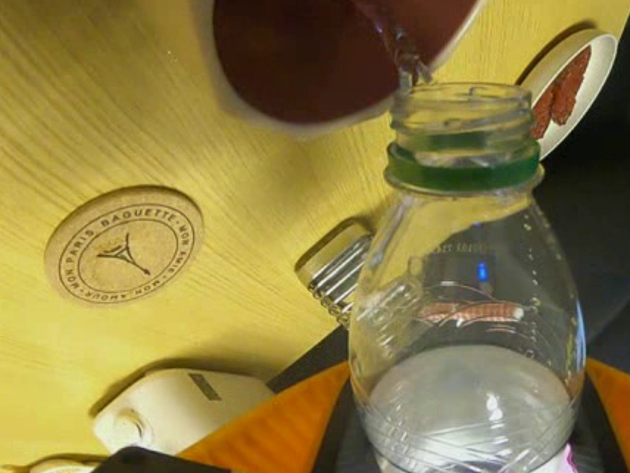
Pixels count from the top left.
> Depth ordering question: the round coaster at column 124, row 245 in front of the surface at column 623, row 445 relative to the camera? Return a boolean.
false
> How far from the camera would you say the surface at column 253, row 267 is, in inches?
In camera coordinates, the surface at column 253, row 267 has a depth of 15.9 in.
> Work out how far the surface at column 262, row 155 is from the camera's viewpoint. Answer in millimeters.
The camera is separated from the surface at column 262, row 155 by 305 mm.
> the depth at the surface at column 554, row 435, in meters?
From the lens, the surface at column 554, row 435 is about 0.098 m away.
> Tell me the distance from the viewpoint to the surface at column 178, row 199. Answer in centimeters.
The range from the camera to the surface at column 178, row 199 is 28.8 cm.
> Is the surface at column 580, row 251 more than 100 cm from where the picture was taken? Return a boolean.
false
